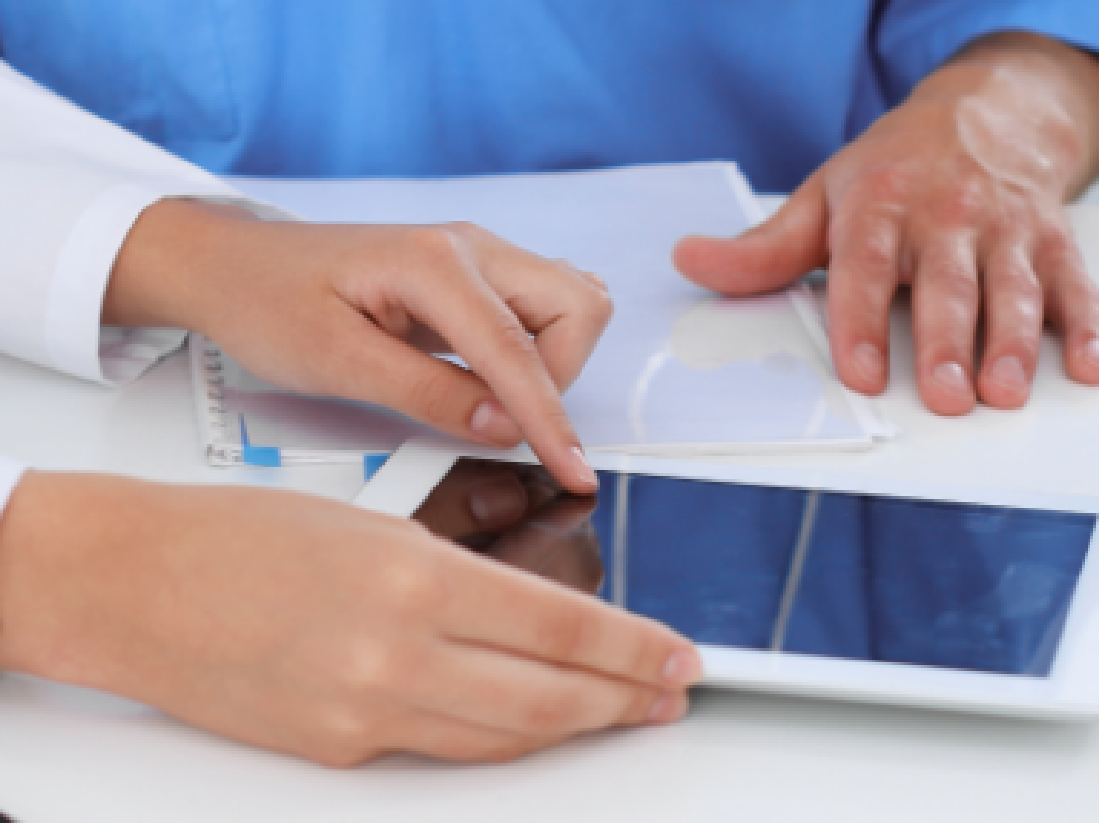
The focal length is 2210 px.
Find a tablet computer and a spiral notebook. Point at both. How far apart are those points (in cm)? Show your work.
Tablet computer: at (822, 572), depth ≈ 60.6 cm
Spiral notebook: at (632, 365), depth ≈ 77.6 cm
Gap in the image plane ≈ 8.6 cm
Depth gap = 77.6 − 60.6 = 17.0 cm
Straight-line distance = √(gap in the image plane² + depth gap²) = √(8.6² + 17.0²) = 19.1 cm
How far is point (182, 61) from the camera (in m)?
1.08
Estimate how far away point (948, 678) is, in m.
0.55
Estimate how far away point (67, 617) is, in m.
0.56
